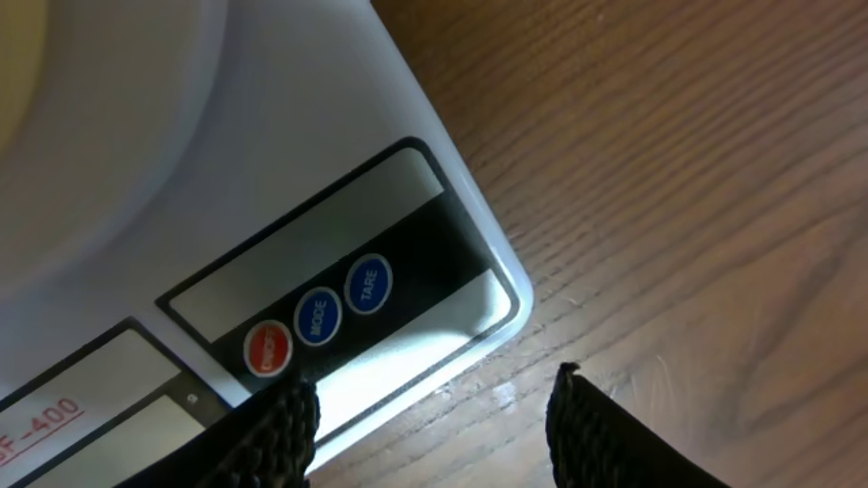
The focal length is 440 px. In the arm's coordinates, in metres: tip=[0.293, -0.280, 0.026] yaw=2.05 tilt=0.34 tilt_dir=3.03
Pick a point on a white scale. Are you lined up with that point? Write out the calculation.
White scale: at (162, 161)
Where the gripper would land: (419, 360)
Error right in the image ≈ -0.050 m
Error up in the image ≈ 0.051 m
Image right, in the arm's axes = (cos(yaw), sin(yaw)) = (cos(2.05), sin(2.05)) = (-0.461, 0.887)
Image up, in the arm's axes = (-sin(yaw), cos(yaw)) = (-0.887, -0.461)
Move = error right × image right + error up × image up = -0.050 × (-0.461, 0.887) + 0.051 × (-0.887, -0.461) = (-0.022, -0.068) m
Target = tip + move = (0.293, -0.280) + (-0.022, -0.068) = (0.271, -0.348) m
Length of the move = √((-0.022)² + (-0.068)²) = 0.071 m
Lined up (within 0.02 m)? 0.071 ≥ 0.02, so no
